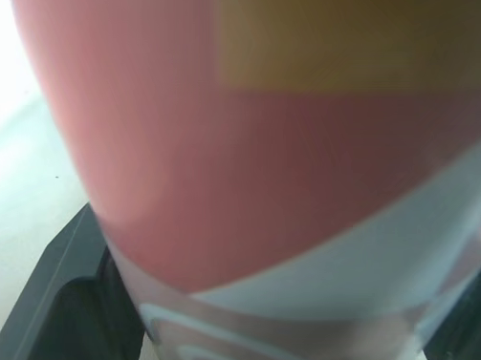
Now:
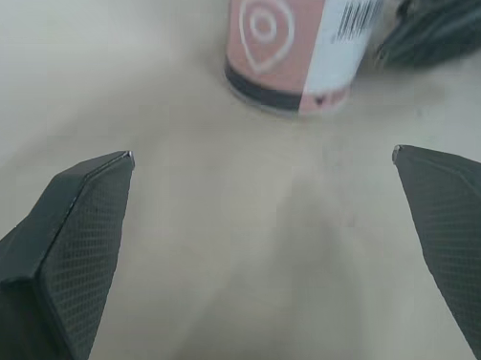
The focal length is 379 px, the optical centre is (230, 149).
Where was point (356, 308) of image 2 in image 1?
out of view
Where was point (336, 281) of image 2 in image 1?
out of view
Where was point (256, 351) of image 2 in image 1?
out of view
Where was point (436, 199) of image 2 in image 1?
on the gripper
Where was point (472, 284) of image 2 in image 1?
on the gripper
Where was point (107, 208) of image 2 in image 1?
on the gripper
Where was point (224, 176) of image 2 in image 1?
out of view
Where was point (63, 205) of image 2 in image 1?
on the gripper
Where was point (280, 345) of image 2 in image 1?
out of view
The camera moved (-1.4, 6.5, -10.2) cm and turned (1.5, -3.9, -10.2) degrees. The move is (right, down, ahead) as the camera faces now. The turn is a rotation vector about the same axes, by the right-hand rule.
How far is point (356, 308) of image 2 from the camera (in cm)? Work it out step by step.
Same point in image 1: out of view, so can't triangulate
Estimated depth ~ 11.3 cm
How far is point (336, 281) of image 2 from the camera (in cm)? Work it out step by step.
Same point in image 1: out of view, so can't triangulate
Estimated depth ~ 12.0 cm
